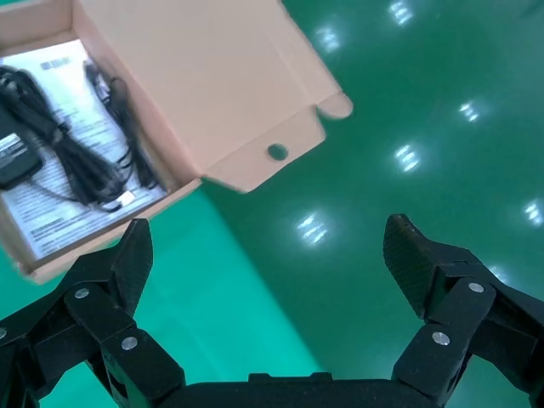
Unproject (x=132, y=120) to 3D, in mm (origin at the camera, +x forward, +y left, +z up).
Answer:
(407, 158, 94)

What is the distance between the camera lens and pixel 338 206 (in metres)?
0.535

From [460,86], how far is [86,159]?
0.683 meters

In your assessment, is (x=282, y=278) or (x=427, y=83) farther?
(x=427, y=83)

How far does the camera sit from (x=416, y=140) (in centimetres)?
63.8

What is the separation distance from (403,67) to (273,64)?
0.306m

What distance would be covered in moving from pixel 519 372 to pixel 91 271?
0.394 ft

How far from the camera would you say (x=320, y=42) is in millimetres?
589

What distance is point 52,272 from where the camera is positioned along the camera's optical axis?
322mm

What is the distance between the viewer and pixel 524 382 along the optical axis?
100 millimetres

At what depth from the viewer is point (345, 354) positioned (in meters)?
0.471

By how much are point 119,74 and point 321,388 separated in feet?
1.347

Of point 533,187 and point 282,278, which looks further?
point 533,187

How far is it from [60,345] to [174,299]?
0.310 meters

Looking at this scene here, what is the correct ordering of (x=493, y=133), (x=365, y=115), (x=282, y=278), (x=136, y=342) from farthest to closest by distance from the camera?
(x=493, y=133), (x=365, y=115), (x=282, y=278), (x=136, y=342)

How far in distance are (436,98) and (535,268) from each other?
0.345 meters

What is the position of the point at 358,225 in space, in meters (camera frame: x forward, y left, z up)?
(0.542, -0.122, -0.031)

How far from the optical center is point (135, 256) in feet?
0.409

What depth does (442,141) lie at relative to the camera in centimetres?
65.8

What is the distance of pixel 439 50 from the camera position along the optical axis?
72.0cm

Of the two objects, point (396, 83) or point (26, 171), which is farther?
point (396, 83)

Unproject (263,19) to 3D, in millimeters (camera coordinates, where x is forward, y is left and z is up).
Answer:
(474, 11, 236)

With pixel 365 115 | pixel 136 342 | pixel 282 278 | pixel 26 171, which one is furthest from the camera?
pixel 365 115
